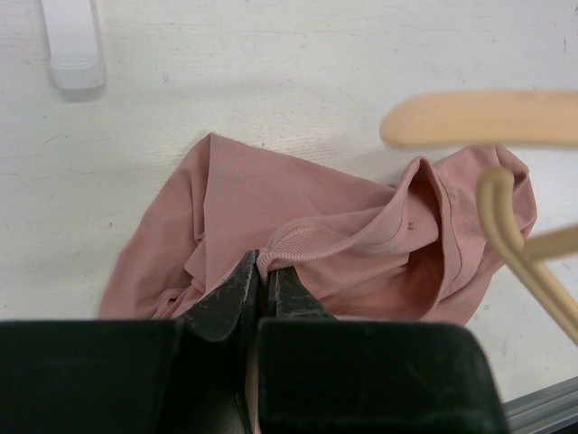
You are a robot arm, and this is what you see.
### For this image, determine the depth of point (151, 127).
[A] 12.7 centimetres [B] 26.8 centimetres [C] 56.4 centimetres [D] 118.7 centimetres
[B]

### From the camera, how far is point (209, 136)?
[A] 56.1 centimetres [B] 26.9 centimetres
[B]

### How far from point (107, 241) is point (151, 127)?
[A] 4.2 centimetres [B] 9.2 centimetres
[B]

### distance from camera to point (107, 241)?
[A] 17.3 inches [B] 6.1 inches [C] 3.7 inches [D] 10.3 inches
[D]

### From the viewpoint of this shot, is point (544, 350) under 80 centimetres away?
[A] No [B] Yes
[B]

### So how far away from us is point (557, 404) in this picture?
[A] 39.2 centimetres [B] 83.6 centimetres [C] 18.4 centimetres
[A]

